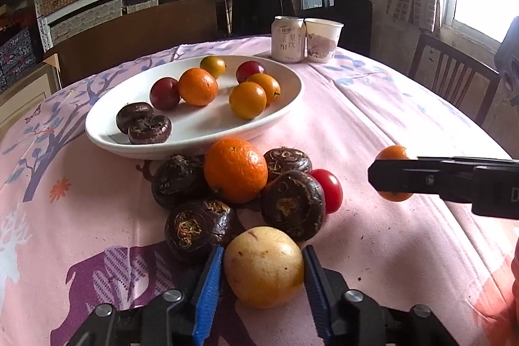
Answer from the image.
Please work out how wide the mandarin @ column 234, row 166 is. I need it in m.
roughly 0.042 m

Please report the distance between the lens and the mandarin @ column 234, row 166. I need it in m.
roughly 0.140 m

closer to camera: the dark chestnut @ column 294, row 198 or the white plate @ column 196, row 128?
the dark chestnut

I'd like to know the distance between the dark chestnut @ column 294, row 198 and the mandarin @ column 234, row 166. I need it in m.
roughly 0.041 m

